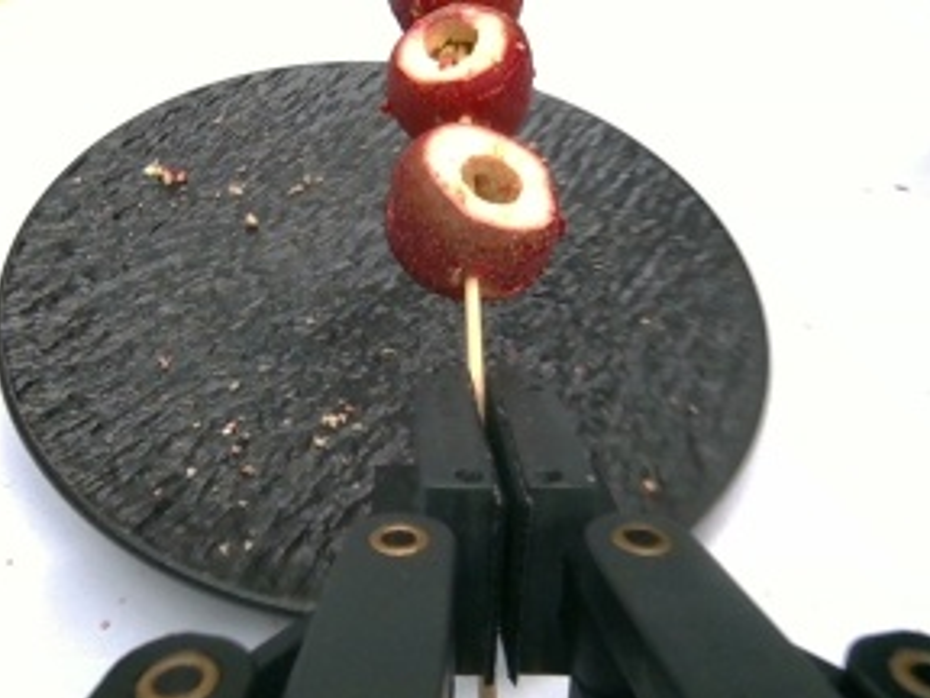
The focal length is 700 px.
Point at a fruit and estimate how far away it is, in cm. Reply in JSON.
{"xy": [476, 218], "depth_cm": 9.4}
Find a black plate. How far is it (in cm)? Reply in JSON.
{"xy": [217, 347], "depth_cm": 18.7}
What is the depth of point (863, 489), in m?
0.190
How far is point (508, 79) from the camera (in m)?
0.121
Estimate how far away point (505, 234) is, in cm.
9.5
